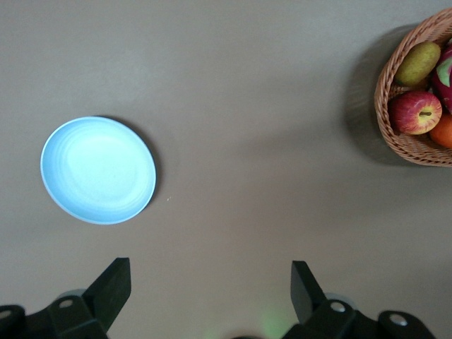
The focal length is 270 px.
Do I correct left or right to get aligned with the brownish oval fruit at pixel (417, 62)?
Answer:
Right, judging by the image.
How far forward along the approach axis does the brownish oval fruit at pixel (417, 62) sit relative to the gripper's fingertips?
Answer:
26.6 cm from the fingertips.
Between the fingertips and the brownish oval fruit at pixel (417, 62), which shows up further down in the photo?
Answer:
The fingertips are further down in the photo.
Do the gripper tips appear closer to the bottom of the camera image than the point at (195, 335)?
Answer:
No.
